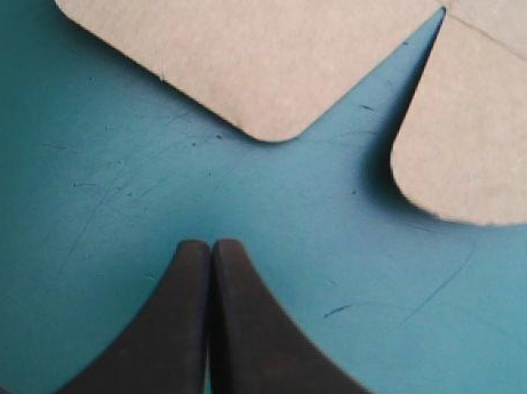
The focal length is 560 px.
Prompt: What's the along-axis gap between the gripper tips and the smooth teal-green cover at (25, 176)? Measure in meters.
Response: 0.122 meters

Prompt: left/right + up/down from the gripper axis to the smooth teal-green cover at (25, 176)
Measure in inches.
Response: Left 3.1 inches, then down 1.3 inches

